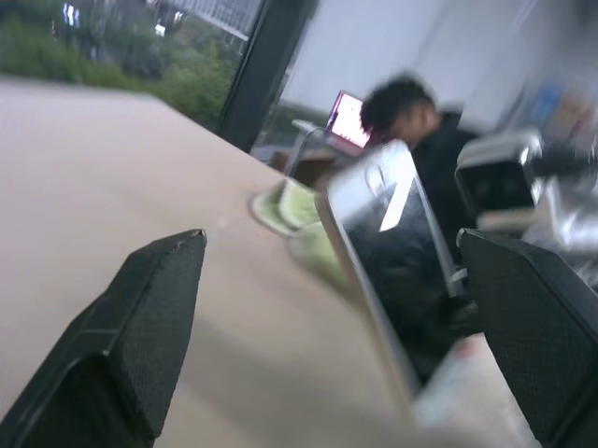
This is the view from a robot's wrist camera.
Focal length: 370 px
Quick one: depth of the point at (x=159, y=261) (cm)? 7.2 centimeters.
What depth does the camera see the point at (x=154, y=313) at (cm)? 6.7 centimeters.
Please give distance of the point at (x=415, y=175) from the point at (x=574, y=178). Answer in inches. 3.3 inches.
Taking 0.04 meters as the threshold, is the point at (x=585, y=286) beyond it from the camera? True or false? True.
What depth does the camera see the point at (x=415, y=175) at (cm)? 23.6 centimeters.
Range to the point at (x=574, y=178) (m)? 0.189 meters.
